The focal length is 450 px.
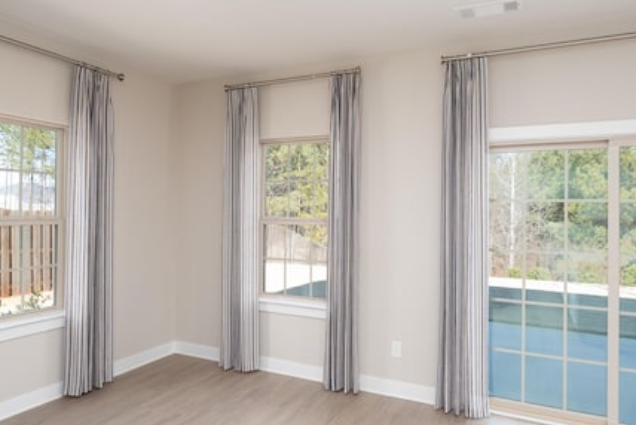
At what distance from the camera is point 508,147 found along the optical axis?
3.37m

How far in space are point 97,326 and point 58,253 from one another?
0.68m

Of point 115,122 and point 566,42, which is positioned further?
point 115,122

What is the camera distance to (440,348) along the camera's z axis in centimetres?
343

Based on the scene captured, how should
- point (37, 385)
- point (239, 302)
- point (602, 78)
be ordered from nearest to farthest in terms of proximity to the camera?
point (602, 78) < point (37, 385) < point (239, 302)

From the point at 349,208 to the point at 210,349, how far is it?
2.15 metres

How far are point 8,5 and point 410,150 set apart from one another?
9.73 ft

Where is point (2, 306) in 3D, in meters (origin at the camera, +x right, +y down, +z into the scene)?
(-2.31, 0.69, 3.45)

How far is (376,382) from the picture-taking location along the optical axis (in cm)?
378

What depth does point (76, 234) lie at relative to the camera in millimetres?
3767

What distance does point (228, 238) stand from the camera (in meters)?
4.41

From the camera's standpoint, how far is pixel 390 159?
3.76m

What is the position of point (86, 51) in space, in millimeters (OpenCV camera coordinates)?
(-1927, -1353, 3886)

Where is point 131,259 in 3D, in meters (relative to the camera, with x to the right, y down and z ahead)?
(-1.77, 0.45, 4.42)

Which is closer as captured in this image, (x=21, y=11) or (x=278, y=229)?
(x=21, y=11)

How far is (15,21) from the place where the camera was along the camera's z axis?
331cm

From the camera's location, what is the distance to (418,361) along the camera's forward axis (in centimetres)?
362

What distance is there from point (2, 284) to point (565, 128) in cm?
424

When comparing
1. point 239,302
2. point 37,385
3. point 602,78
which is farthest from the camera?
point 239,302

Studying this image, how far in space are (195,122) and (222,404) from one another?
2.76m

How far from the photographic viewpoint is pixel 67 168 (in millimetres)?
3767

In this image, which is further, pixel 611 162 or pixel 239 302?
pixel 239 302

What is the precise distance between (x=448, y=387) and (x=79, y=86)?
3.76m
